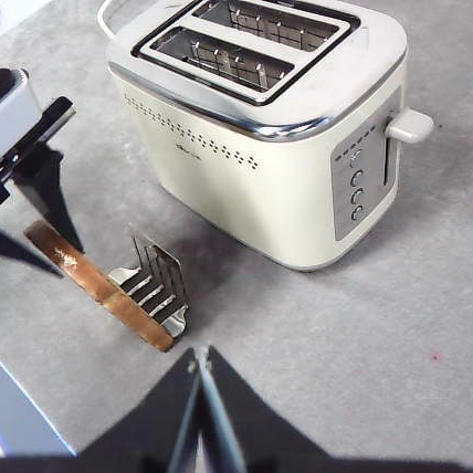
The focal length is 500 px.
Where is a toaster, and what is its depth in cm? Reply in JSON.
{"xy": [274, 121], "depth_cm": 33.8}
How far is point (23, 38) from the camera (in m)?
0.908
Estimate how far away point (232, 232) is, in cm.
49.6
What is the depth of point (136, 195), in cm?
59.7
